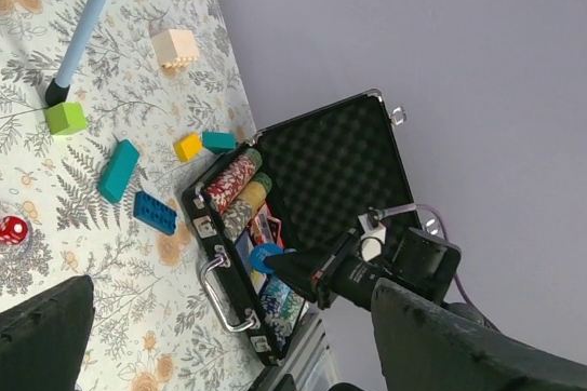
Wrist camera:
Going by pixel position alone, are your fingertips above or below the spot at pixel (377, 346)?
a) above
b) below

a

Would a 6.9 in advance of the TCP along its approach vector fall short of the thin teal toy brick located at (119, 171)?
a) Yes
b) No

a

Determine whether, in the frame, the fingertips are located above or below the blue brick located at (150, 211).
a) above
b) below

b

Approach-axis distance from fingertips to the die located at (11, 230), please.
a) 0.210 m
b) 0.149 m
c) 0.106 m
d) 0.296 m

b

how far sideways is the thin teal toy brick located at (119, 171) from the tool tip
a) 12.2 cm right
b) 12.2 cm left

b

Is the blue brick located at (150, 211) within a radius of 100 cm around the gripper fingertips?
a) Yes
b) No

a

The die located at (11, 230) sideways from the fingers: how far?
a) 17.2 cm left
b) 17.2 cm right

a

